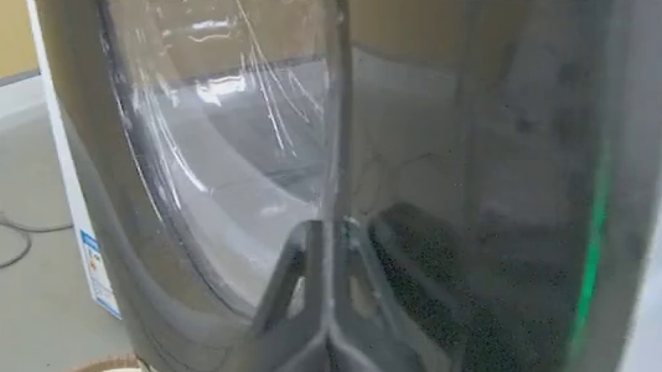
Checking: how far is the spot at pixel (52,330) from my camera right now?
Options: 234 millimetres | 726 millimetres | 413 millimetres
726 millimetres

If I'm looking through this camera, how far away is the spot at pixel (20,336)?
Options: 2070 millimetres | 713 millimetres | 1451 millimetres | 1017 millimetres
713 millimetres

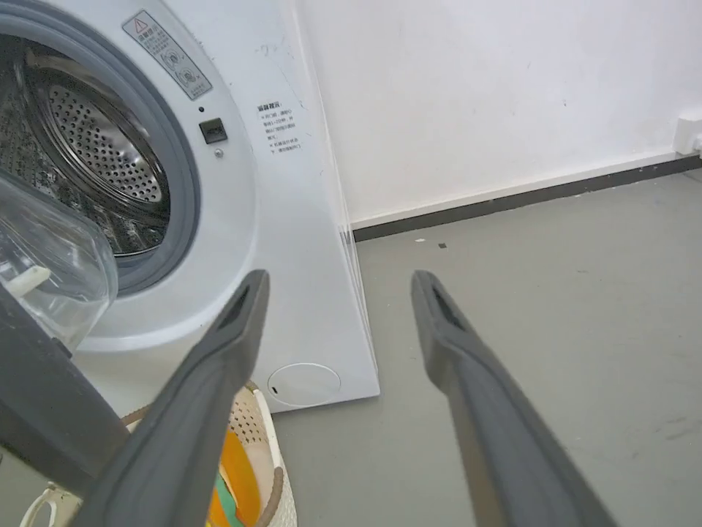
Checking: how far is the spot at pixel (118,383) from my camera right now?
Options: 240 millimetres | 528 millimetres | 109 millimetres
528 millimetres

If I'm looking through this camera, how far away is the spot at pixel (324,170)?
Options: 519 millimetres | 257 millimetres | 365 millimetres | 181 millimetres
365 millimetres

